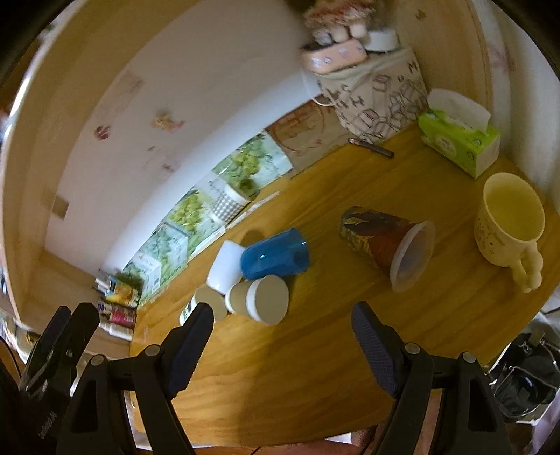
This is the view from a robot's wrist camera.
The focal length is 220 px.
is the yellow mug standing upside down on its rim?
no, its opening faces up
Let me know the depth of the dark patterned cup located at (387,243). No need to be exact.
around 0.21 metres
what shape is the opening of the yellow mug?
round
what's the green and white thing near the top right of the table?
it's a box of tissues with one tissue sticking out.
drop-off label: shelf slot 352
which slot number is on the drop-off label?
the label says slot 352.
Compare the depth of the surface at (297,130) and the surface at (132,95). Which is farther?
the surface at (297,130)
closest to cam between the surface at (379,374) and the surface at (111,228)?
the surface at (379,374)
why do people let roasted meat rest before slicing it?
resting helps the meat hold on to its juices when it's cut.
